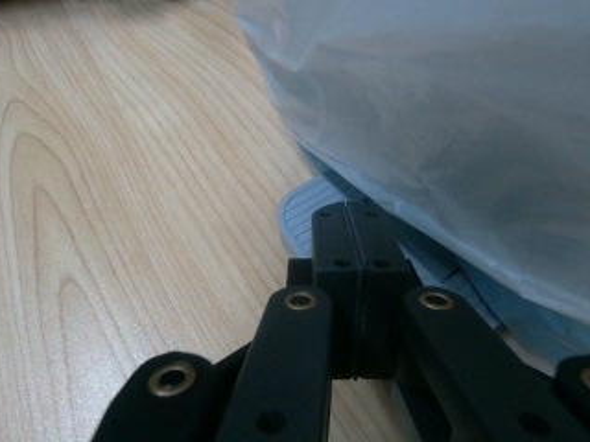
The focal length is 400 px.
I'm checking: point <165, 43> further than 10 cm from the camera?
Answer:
yes
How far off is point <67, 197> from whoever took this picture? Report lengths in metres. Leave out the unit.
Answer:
0.165
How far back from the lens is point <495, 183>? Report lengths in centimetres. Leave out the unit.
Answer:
6.6
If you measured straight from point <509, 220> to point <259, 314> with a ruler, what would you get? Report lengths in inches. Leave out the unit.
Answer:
3.4
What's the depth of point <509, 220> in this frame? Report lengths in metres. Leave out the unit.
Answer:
0.068
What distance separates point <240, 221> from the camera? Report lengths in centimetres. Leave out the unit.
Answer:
15.5
